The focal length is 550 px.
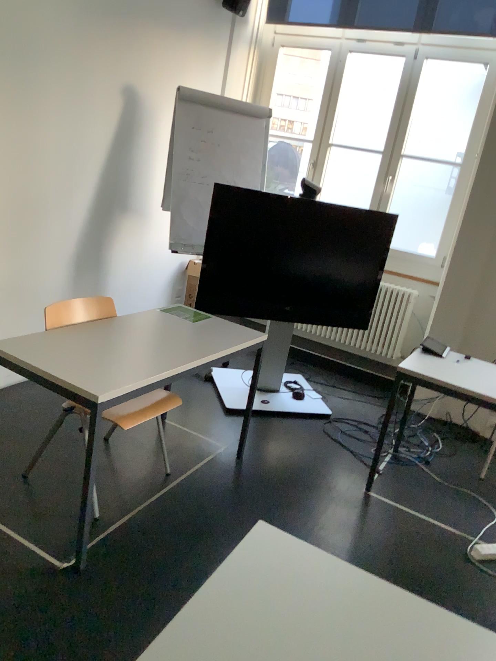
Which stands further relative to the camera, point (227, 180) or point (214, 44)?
point (214, 44)

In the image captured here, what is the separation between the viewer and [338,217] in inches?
144

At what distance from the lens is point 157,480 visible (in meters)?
2.68

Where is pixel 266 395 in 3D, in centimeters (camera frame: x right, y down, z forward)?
(13, 50, 385)

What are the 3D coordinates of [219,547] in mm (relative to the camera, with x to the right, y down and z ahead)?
(-115, 941, 2301)

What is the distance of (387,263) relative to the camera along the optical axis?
4.61 metres

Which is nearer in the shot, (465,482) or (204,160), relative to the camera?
(465,482)

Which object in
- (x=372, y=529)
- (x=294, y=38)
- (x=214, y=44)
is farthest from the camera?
(x=294, y=38)

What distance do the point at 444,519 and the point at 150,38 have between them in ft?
11.1

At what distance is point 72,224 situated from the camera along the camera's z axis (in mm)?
3420

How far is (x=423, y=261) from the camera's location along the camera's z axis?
4.52 meters

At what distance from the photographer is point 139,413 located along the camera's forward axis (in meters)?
2.26

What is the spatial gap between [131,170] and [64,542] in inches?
99.8

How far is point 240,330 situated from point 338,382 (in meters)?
1.87

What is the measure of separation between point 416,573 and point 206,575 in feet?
3.00

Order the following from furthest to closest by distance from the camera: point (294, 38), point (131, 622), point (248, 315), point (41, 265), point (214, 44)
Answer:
point (294, 38) > point (214, 44) > point (248, 315) > point (41, 265) > point (131, 622)

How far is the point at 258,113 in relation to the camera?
153 inches

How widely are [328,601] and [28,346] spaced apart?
1534mm

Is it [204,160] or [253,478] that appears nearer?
[253,478]

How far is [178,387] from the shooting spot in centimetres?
378

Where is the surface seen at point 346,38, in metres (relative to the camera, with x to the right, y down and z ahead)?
(0.78, -2.24, 4.32)

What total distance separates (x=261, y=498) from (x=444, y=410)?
1.90 meters

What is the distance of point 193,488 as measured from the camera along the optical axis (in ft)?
8.78
